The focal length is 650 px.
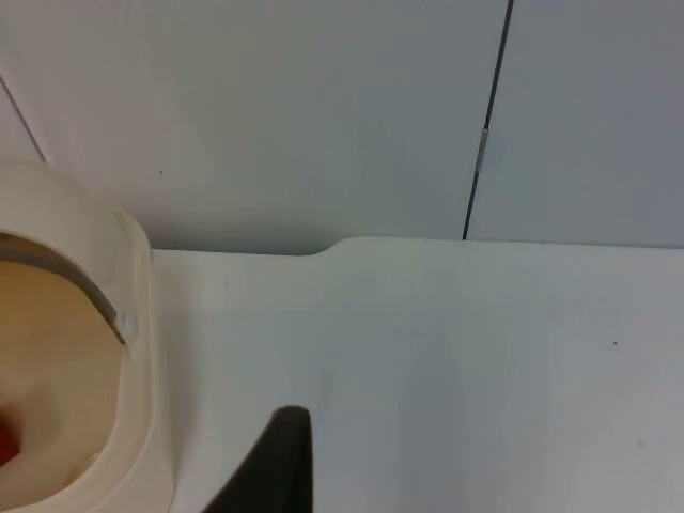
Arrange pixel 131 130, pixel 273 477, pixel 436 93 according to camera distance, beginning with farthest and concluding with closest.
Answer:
pixel 131 130, pixel 436 93, pixel 273 477

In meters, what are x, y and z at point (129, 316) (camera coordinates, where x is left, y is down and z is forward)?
(0.142, 0.028, 0.441)

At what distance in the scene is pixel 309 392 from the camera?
0.569 meters

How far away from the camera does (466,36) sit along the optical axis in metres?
0.474

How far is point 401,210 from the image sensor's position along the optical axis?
2.093 feet

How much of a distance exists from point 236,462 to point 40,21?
49.9 centimetres

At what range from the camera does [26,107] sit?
1.858ft

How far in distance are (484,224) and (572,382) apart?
0.174m

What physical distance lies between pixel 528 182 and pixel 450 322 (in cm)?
14.6

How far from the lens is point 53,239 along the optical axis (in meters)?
0.366

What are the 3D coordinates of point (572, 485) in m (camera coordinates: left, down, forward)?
(-0.180, 0.164, 0.511)

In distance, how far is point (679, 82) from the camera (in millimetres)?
493

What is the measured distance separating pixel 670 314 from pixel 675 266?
2.40 inches

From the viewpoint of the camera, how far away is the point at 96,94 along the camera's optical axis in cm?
54.8

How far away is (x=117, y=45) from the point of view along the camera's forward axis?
0.506 meters

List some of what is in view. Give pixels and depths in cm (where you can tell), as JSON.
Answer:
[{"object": "red block", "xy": [5, 444]}, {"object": "grey partition wall", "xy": [321, 107], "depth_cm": 54.0}]

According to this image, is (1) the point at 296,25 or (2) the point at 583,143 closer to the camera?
(1) the point at 296,25

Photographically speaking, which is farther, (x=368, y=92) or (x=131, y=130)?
(x=131, y=130)
